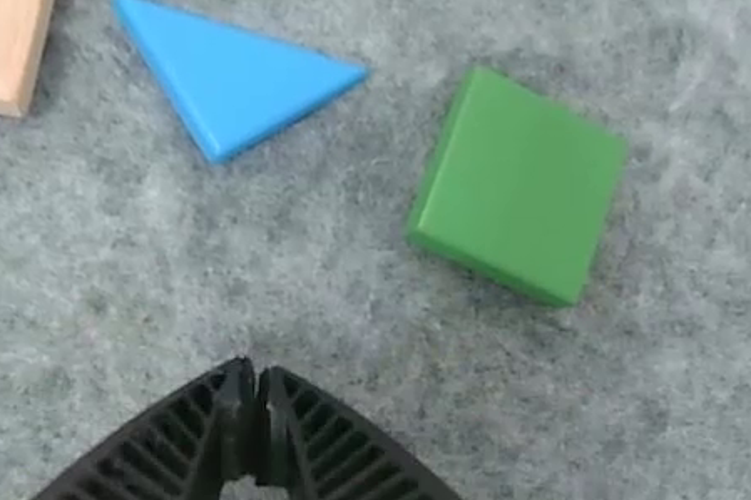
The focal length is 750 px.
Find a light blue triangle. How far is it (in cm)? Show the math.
Position in the image: (233, 82)
Edge pixels: (204, 155), (242, 29)
Size in the image = √((242 − 204)² + (155 − 29)²) = 132 px
True size ≈ 2.4 cm
Depth = focal length × true size / size in the image = 750 × 2.4 / 132 = 13.6 cm
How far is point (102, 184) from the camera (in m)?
0.137
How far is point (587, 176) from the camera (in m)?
0.146
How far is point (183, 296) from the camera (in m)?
0.138
